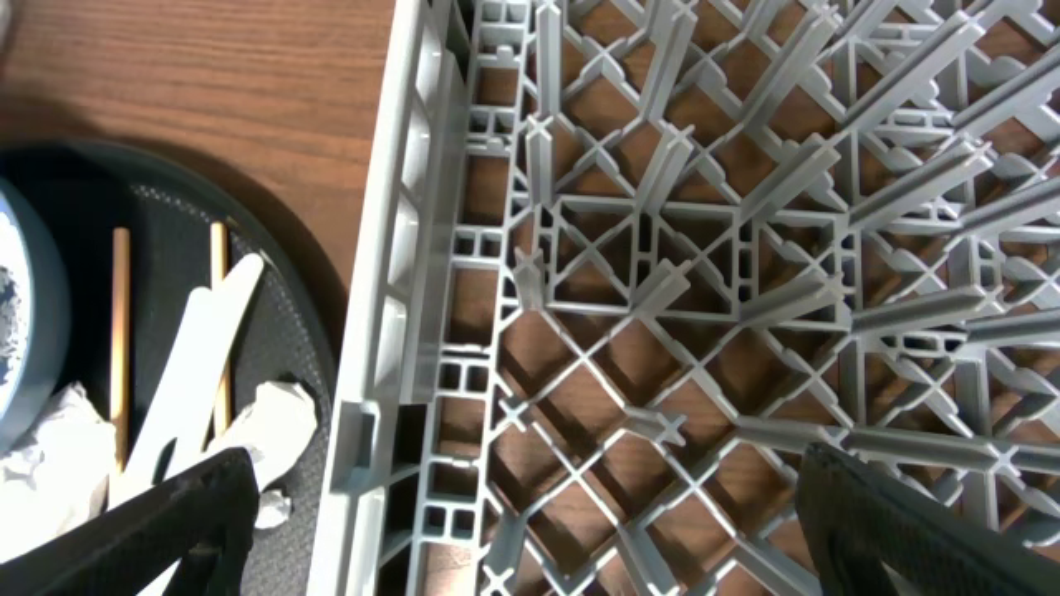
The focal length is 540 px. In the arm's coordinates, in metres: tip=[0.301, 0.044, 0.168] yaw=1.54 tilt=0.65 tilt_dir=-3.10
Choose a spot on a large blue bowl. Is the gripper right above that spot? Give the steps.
Large blue bowl: pixel (38, 371)
Spot straight below the gripper: (543, 445)
Gap right in the image: about -0.234 m
Gap up in the image: about 0.031 m
Image right, in the arm's axes = (cos(yaw), sin(yaw)) = (cos(1.54), sin(1.54)) = (0.031, 1.000)
Image up, in the arm's axes = (-sin(yaw), cos(yaw)) = (-1.000, 0.031)
Move = gap right * image right + gap up * image up = -0.234 * (0.031, 1.000) + 0.031 * (-1.000, 0.031) = (-0.038, -0.233) m
Target = tip + move = (0.301, 0.044) + (-0.038, -0.233) = (0.263, -0.189) m
Distance to move = sqrt((-0.038)^2 + (-0.233)^2) = 0.236 m
Lined up (within 0.02 m)? 0.236 >= 0.02, so no
